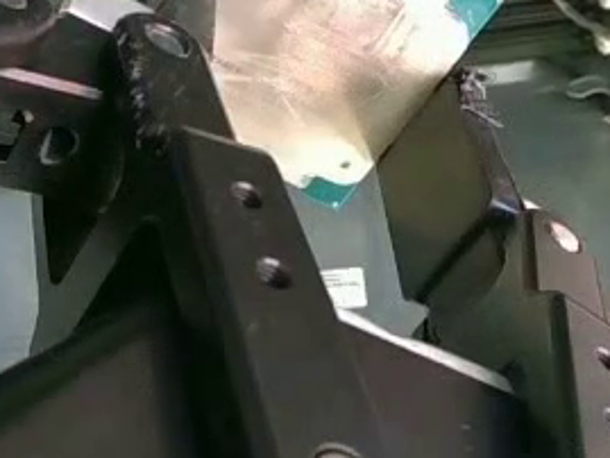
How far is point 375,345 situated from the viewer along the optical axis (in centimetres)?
9.0

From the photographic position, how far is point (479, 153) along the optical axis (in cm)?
13.6

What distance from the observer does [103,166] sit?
0.106 metres

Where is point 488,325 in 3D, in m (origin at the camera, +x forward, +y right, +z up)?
(0.113, 0.022, -0.011)

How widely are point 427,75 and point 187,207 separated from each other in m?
0.076

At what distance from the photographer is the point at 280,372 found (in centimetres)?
7.0

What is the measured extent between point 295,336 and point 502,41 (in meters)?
0.295

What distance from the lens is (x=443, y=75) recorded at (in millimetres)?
149

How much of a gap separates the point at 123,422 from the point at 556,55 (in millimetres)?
315

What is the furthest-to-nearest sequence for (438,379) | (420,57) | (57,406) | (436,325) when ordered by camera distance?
(420,57) > (436,325) > (438,379) > (57,406)

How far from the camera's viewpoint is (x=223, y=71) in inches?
5.72

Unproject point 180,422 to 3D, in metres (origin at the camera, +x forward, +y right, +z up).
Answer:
(0.071, -0.010, -0.015)

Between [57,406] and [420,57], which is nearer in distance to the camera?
[57,406]

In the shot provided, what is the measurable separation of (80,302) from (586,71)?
0.969 ft

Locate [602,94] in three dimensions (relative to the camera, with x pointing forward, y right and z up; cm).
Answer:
(33.9, 11.1, 5.1)

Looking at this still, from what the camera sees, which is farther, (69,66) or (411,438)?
(69,66)

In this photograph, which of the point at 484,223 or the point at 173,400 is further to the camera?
the point at 484,223

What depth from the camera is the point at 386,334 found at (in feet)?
0.305

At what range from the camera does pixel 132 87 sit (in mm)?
99

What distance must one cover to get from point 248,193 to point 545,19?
0.920ft

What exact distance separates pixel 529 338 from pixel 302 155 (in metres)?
0.065

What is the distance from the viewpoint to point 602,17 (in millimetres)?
327

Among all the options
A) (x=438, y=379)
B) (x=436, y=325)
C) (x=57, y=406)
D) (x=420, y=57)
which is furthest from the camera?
(x=420, y=57)
